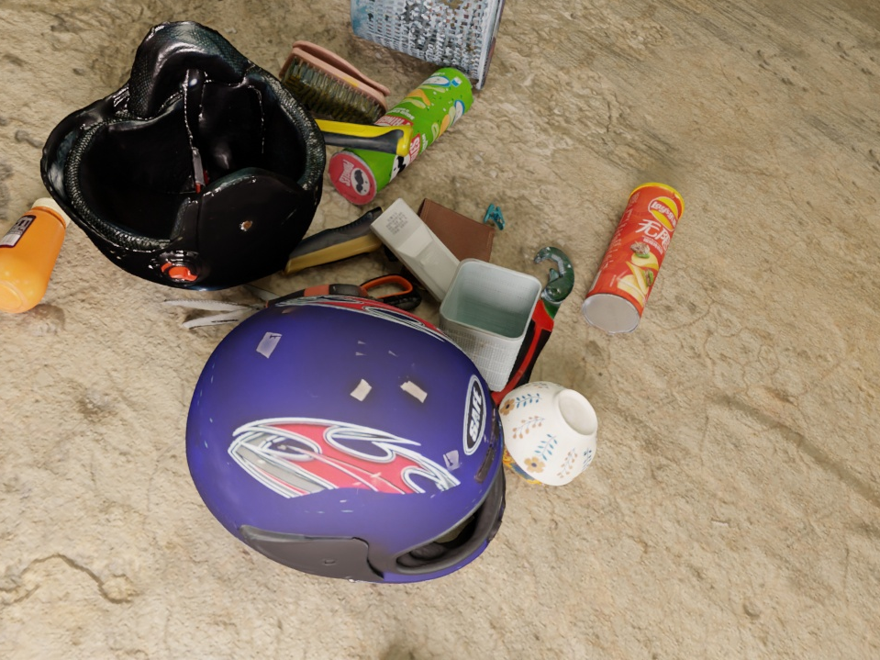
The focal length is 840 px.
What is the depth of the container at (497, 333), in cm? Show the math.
Edge pixels: (532, 276), (491, 391)
Actual span across the view ≈ 13.2 cm
Apparent span = √((532 − 491)² + (391 − 276)²) = 122 px
Depth = focal length × actual span / apparent span = 840 × 13.2 / 122 = 90.9 cm
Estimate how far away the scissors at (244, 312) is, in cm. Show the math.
Edge pixels: (184, 307), (358, 287)
Actual span across the view ≈ 17.7 cm
Apparent span = √((358 − 184)² + (307 − 287)²) = 175 px
Depth = focal length × actual span / apparent span = 840 × 17.7 / 175 = 85.0 cm
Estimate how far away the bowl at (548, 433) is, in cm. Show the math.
Edge pixels: (548, 381), (549, 485)
Actual span across the view ≈ 11.0 cm
Apparent span = √((549 − 548)² + (485 − 381)²) = 104 px
Depth = focal length × actual span / apparent span = 840 × 11.0 / 104 = 88.8 cm
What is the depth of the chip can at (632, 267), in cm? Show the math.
Edge pixels: (667, 185), (602, 331)
Actual span across the view ≈ 19.9 cm
Apparent span = √((667 − 602)² + (331 − 185)²) = 160 px
Depth = focal length × actual span / apparent span = 840 × 19.9 / 160 = 104.5 cm
